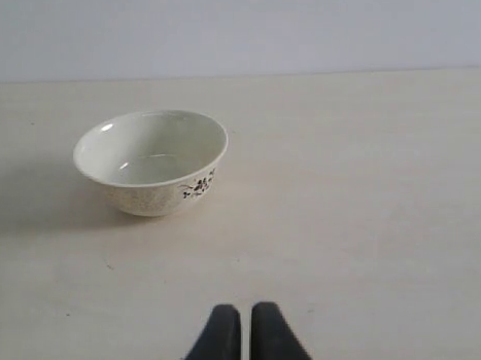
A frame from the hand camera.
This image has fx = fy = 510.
open gripper how much for the white bowl? (in inches)
4.3

What's the z-distance of the white bowl from the camera? (in inches)
18.7

